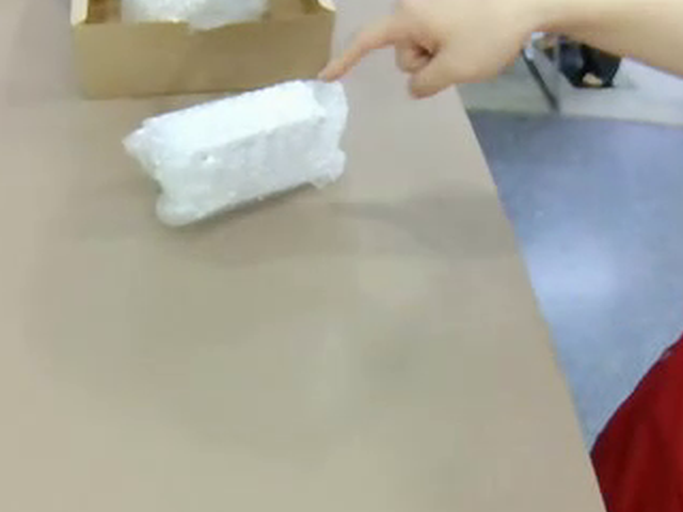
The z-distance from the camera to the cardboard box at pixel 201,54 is 71.2 centimetres.
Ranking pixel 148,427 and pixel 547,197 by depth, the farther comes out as pixel 547,197.
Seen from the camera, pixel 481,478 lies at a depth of 50.4 centimetres.
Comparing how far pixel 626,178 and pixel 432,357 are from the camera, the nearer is pixel 432,357.
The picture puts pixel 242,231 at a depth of 62.7 centimetres.
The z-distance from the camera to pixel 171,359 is 53.7 centimetres.
